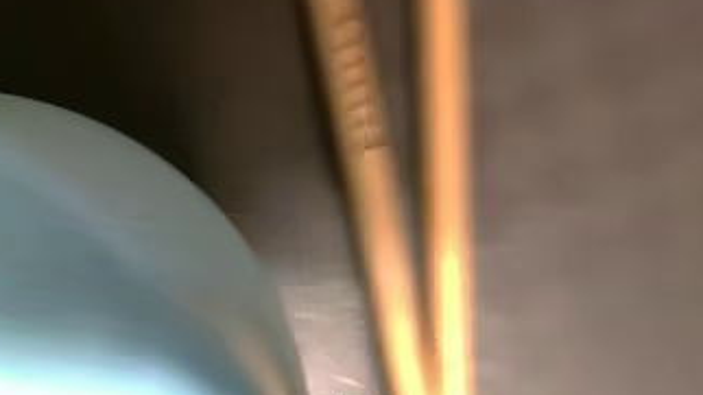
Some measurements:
Q: What's the distance from my viewpoint to the chopsticks at [437, 125]?
A: 14.1 cm
Q: Which is further off, the point at [232, 40] or the point at [529, 363]?
A: the point at [529, 363]
Q: Depth to the point at [195, 79], please.
A: 12.9 cm
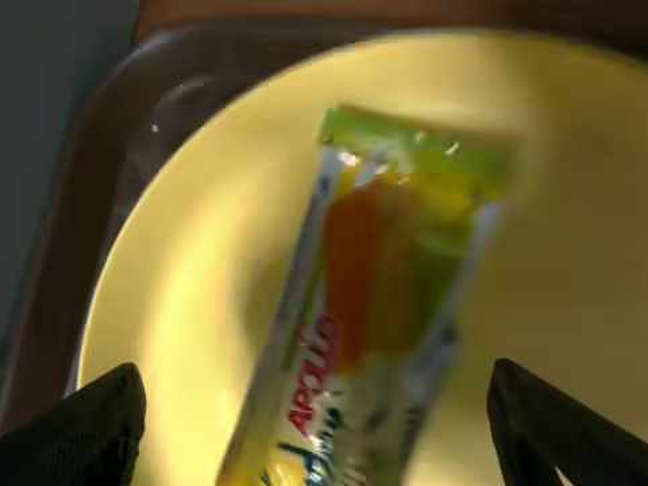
Q: What's the distance from my viewpoint to the green-and-orange snack wrapper at [380, 285]?
A: 11.1 cm
Q: Which is further off, the point at [213, 73] or the round yellow plate at [582, 203]?
A: the point at [213, 73]
Q: Depth to the point at [321, 378], please.
A: 11.5 cm
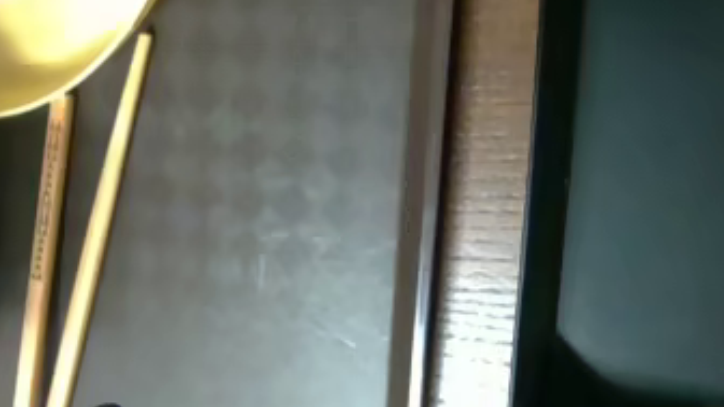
Q: What's the distance from my viewpoint to the brown tray at [283, 212]?
A: 24.6 cm
Q: Which is further off, the black tray at [690, 147] or the point at [145, 285]?
A: the point at [145, 285]
Q: Depth to the point at [16, 138], please.
A: 27.5 cm
